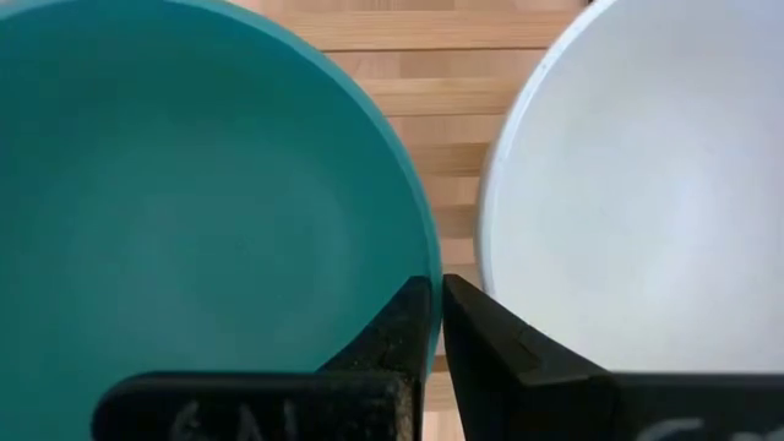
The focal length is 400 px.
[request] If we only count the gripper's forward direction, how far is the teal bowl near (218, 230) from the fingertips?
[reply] Approx. 0.028 m.
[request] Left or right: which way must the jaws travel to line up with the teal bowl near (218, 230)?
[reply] Left, judging by the image.
